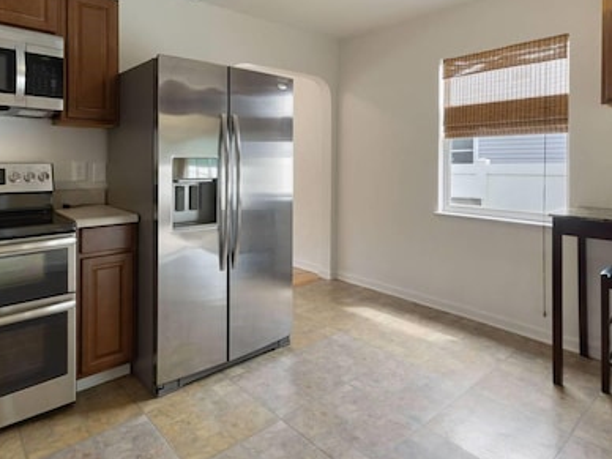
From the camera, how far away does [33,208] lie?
2.50 metres

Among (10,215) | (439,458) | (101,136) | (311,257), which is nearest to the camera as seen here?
(439,458)

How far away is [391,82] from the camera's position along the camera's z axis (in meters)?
3.88

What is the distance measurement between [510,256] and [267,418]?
2157 millimetres

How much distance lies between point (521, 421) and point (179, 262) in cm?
193

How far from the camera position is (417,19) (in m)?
3.63

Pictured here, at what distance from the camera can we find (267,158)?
107 inches

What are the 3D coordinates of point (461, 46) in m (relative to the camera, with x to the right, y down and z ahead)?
(1.24, -1.46, 3.35)

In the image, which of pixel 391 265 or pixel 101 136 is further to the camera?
pixel 391 265

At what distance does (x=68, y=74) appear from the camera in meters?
2.41

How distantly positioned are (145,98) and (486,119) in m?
2.47

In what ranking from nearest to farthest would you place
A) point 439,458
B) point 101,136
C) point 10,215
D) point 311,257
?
point 439,458 → point 10,215 → point 101,136 → point 311,257

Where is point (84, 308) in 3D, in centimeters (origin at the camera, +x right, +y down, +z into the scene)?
(-120, 42, 233)

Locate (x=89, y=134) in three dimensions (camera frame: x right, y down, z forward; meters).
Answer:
(-1.42, -0.62, 2.76)

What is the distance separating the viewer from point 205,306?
8.24ft

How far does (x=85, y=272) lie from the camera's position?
7.54ft

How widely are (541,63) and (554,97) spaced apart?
0.26 metres

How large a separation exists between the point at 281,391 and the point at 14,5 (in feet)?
8.28

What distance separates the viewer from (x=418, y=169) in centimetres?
375

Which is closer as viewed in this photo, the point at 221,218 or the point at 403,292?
the point at 221,218

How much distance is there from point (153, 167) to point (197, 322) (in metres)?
0.91

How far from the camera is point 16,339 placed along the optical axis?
2.03m

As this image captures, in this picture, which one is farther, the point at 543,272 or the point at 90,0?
the point at 543,272
